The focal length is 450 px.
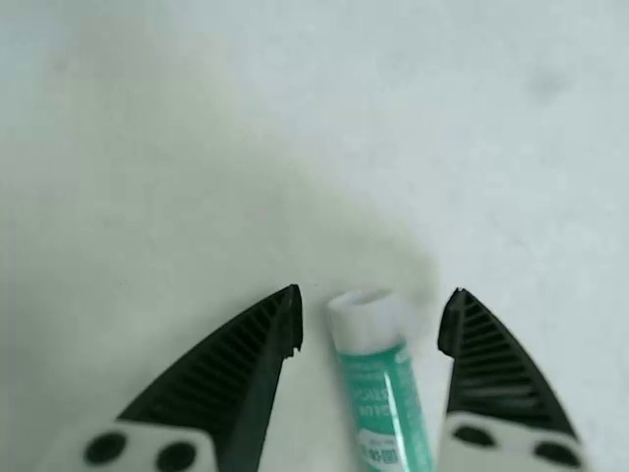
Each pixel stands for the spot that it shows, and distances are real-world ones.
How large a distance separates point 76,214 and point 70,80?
41 millimetres

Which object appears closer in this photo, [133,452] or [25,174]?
[133,452]

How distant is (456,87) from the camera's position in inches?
5.60

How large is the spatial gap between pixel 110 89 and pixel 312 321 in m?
0.097

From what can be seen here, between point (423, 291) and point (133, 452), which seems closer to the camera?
point (133, 452)

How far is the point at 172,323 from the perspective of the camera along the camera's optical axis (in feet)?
0.483

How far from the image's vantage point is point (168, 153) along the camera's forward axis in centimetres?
14.0

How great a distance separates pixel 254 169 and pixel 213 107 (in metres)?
0.023

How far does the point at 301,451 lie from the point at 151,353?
61mm

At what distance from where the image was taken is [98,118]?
138 millimetres

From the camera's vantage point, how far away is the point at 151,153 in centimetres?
14.0

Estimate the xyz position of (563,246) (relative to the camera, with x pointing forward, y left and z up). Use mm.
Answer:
(149, -85, -6)

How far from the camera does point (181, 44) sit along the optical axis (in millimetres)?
136

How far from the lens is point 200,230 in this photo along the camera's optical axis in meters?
0.144

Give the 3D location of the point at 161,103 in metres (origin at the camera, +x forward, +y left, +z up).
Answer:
(0.138, 0.045, 0.039)

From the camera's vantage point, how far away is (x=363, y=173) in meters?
0.144

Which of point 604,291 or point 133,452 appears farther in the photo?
point 604,291
